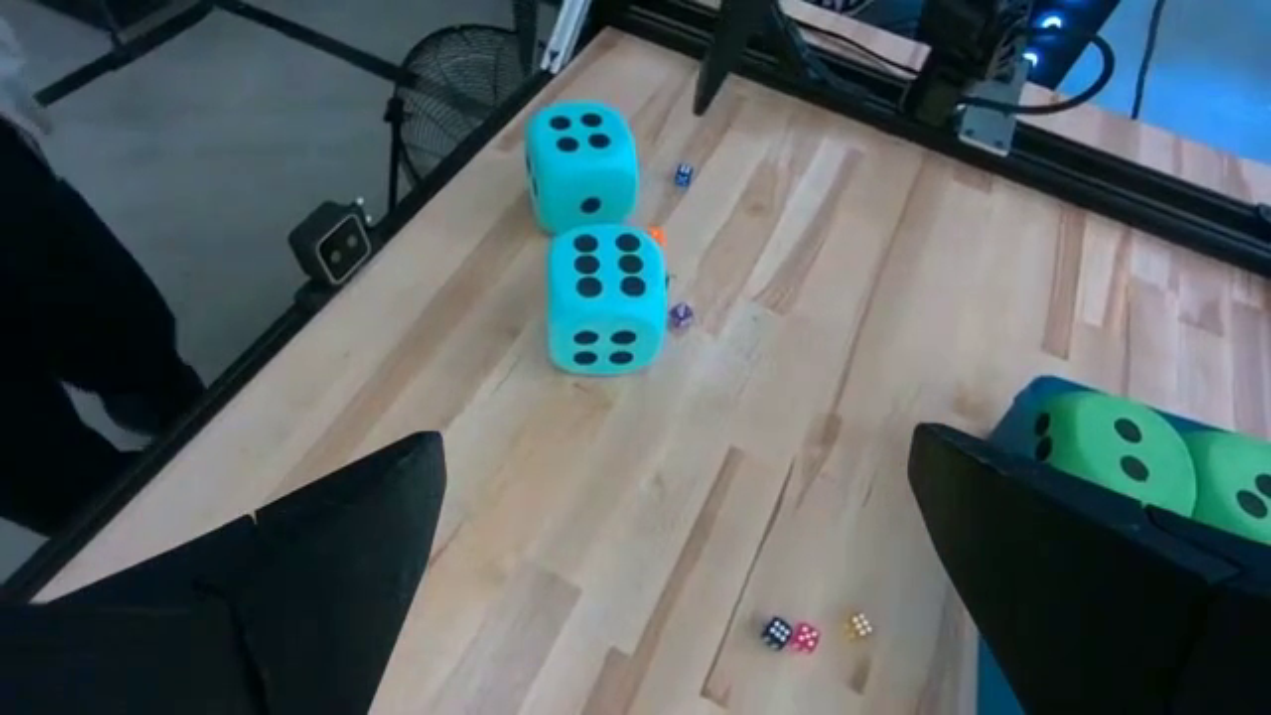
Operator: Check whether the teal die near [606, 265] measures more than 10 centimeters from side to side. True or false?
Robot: false
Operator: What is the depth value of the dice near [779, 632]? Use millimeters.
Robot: 385 millimeters
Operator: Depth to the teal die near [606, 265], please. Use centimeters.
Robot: 43.4 centimeters
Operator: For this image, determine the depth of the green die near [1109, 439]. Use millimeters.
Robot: 393 millimeters
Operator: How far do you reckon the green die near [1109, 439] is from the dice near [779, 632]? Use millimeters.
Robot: 235 millimeters
